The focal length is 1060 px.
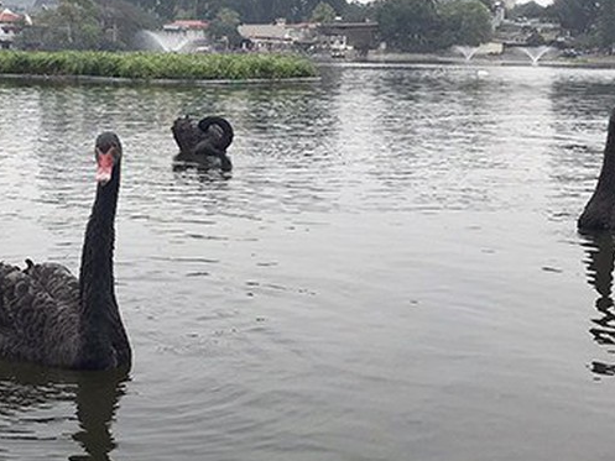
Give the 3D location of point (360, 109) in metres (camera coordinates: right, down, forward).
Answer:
(1.53, -3.51, 30.85)

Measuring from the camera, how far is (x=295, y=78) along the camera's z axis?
4437cm

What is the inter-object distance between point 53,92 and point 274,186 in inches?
836

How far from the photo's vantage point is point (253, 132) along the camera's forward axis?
22.4 meters

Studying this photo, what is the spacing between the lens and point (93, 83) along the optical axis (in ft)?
128

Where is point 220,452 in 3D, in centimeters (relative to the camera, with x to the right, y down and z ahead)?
(-43, 111, 530)

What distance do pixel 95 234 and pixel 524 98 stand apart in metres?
35.0

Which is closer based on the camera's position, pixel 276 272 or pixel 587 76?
pixel 276 272

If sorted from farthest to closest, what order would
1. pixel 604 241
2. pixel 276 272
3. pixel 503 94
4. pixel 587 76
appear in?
pixel 587 76
pixel 503 94
pixel 604 241
pixel 276 272

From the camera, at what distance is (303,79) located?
1772 inches

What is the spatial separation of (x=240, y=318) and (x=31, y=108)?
69.5ft

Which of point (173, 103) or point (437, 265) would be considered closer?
point (437, 265)

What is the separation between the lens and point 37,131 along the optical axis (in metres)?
21.2

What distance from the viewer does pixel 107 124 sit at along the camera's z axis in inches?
920

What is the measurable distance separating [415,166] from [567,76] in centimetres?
5218

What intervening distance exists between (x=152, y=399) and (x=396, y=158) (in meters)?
12.8

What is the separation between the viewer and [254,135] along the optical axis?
2187cm

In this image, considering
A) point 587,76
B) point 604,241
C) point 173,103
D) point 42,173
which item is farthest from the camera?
point 587,76

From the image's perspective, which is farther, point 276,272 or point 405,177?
point 405,177

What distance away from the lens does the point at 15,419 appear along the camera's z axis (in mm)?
5600

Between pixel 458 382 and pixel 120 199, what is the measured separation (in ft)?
24.1

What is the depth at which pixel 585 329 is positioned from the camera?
25.8 ft

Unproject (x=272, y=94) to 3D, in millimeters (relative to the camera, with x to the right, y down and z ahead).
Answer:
(-1174, -4596, 35719)
